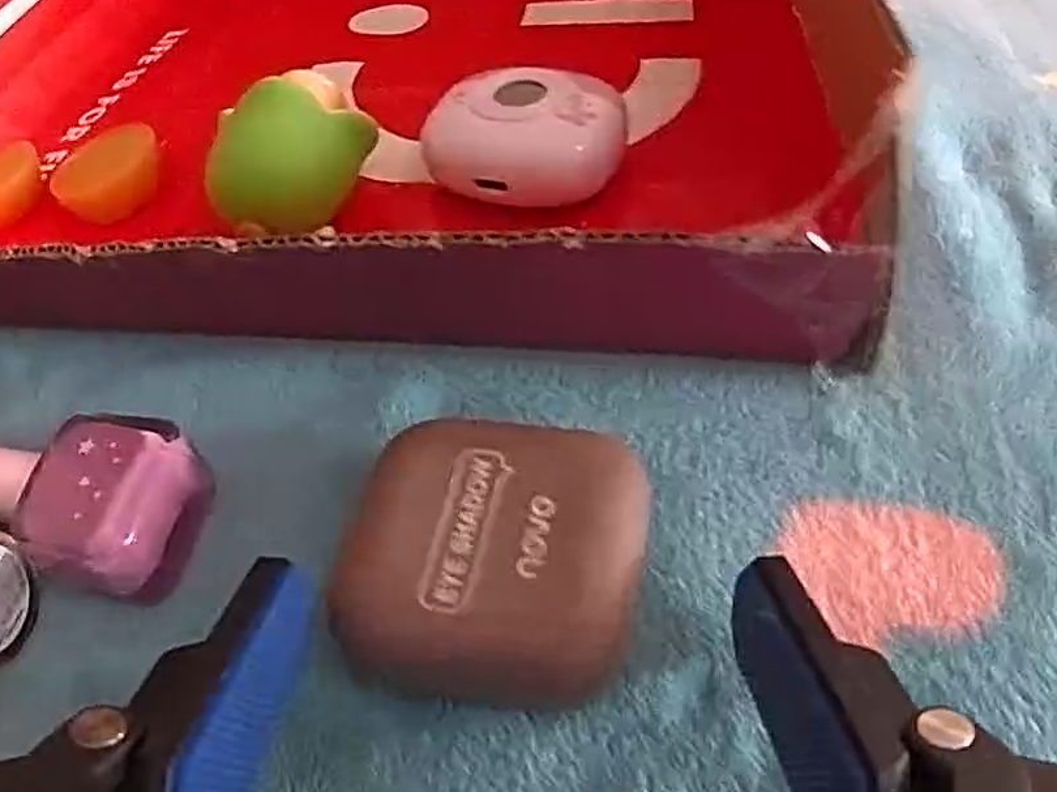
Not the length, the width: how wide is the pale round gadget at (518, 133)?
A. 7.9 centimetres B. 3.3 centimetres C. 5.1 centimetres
C
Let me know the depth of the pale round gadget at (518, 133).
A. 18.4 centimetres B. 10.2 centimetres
A
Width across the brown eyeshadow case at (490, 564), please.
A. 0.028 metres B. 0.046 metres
B
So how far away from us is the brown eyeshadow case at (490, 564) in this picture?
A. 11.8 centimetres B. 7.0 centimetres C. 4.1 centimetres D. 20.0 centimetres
A
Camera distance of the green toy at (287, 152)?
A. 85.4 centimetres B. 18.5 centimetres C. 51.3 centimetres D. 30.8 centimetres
B
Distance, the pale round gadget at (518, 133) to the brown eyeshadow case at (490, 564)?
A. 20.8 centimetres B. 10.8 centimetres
B
